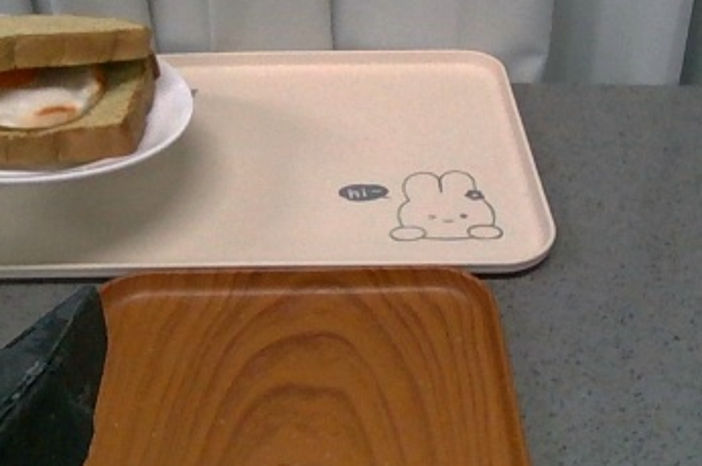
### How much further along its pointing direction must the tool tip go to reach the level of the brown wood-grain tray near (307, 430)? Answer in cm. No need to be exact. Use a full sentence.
The brown wood-grain tray near (307, 430) lies ahead of the gripper tips, along the gripper axis, by 17 centimetres.

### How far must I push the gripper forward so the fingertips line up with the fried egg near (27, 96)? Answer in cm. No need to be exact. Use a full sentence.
Ignoring sideways offset, the fried egg near (27, 96) is ahead of the fingertips along the gripper's pointing direction by 31 centimetres.

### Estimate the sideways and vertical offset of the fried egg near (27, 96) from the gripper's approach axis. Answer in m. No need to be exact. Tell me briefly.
It's 0.19 metres to the left and 0.14 metres down.

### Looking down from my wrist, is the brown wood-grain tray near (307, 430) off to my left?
Yes

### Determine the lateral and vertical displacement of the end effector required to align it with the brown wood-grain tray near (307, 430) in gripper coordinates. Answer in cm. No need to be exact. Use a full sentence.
The gripper should go 3 centimetres to the left and 24 centimetres down.

